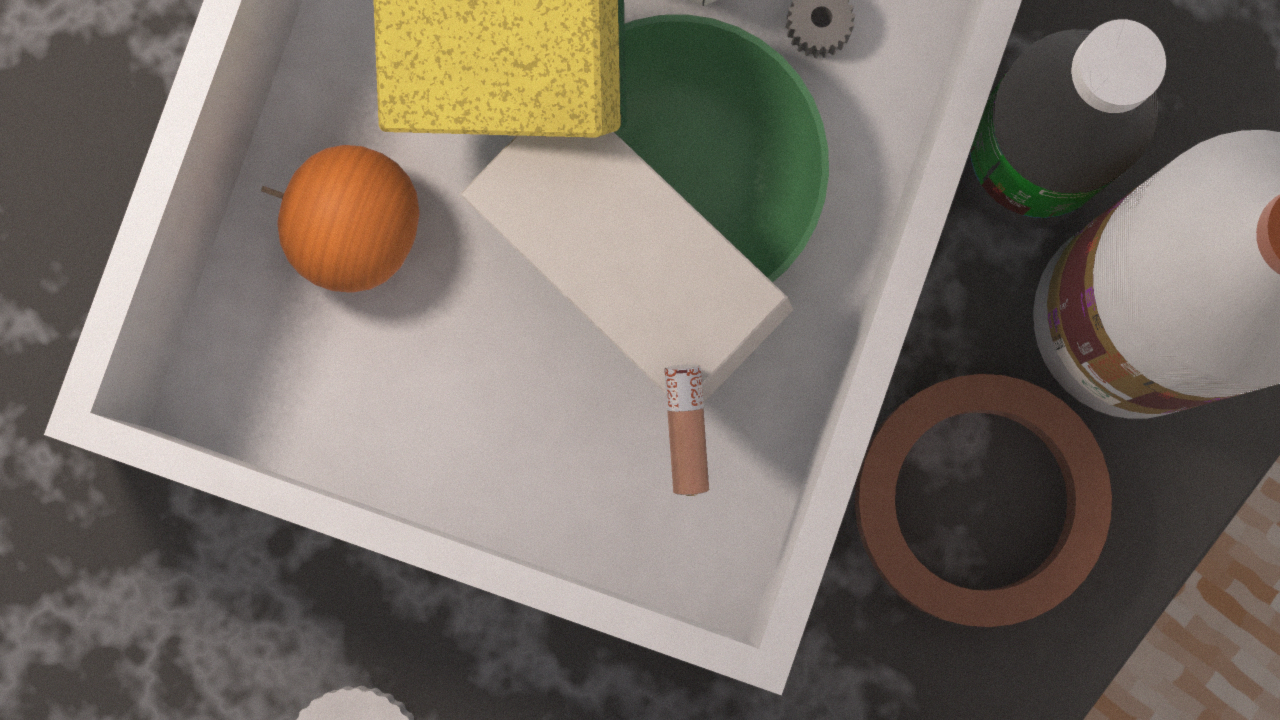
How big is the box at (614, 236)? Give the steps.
Real size ≈ 12.9 cm
Endpoints: (513, 139), (743, 361)
Size in pixels = √((743 - 513)² + (361 - 139)²) = 320 px
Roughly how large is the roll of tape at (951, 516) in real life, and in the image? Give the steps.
Real size ≈ 10.7 cm
Endpoints: (869, 558), (1097, 444)
Size in pixels = √((1097 - 869)² + (558 - 444)²) = 255 px
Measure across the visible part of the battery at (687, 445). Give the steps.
Real size ≈ 5.1 cm
Endpoints: (682, 365), (691, 495)
Size in pixels = √((691 - 682)² + (495 - 365)²) = 130 px
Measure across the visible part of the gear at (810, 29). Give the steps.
Real size ≈ 2.8 cm
Endpoints: (786, 29), (852, 29)
Size in pixels = 852 - 786 = 66 px
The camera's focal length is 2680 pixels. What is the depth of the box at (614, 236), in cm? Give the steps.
Distance = focal length × real size / size in pixels = 2680 × 12.9 / 320 = 108.0 cm
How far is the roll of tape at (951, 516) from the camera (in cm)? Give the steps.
Distance = focal length × real size / size in pixels = 2680 × 10.7 / 255 = 112.5 cm
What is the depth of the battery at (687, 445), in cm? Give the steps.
Distance = focal length × real size / size in pixels = 2680 × 5.1 / 130 = 105.1 cm
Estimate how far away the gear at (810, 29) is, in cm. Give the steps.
Distance = focal length × real size / size in pixels = 2680 × 2.8 / 66 = 113.7 cm
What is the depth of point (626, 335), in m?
1.068
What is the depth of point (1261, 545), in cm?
187.7
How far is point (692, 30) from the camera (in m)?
1.131
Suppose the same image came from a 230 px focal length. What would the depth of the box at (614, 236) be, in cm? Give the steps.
Distance = focal length × real size / size in pixels = 230 × 12.9 / 320 = 9.3 cm
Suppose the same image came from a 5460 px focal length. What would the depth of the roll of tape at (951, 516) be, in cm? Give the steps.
Distance = focal length × real size / size in pixels = 5460 × 10.7 / 255 = 229.1 cm
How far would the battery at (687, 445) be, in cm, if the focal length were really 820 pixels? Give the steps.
Distance = focal length × real size / size in pixels = 820 × 5.1 / 130 = 32.2 cm
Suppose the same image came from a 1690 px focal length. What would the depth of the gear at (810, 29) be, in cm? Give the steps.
Distance = focal length × real size / size in pixels = 1690 × 2.8 / 66 = 71.7 cm
